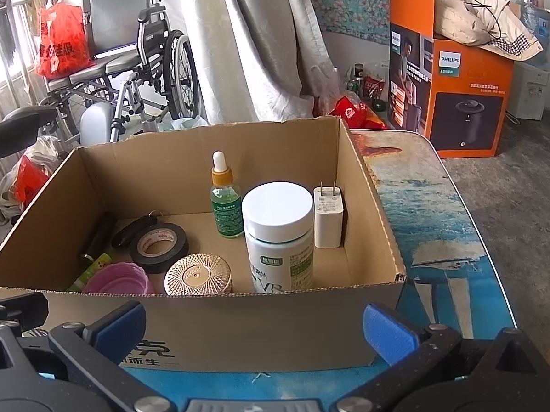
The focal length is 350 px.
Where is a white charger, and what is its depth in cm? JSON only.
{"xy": [328, 218], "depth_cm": 33.9}
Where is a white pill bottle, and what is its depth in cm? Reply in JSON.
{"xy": [279, 237], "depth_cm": 24.5}
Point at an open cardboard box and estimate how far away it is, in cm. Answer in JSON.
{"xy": [249, 335], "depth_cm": 21.7}
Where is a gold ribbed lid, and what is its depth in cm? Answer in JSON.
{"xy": [197, 273], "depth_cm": 29.8}
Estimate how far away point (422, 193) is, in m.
0.42
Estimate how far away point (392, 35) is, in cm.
135.7
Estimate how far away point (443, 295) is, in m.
0.30
